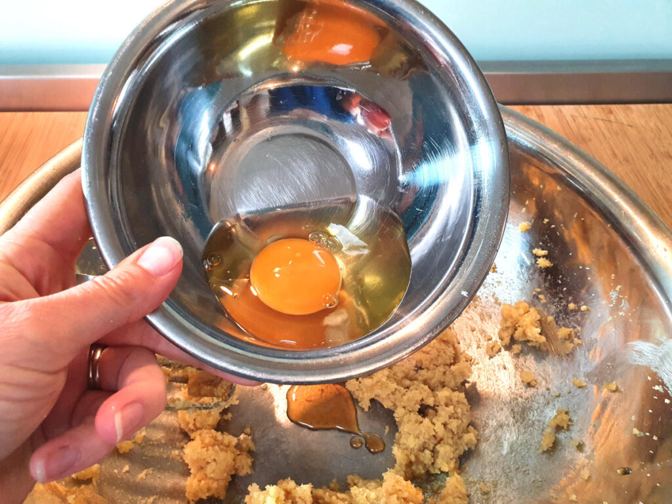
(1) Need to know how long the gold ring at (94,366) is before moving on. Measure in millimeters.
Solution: 18
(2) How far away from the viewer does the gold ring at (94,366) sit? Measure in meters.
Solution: 0.266
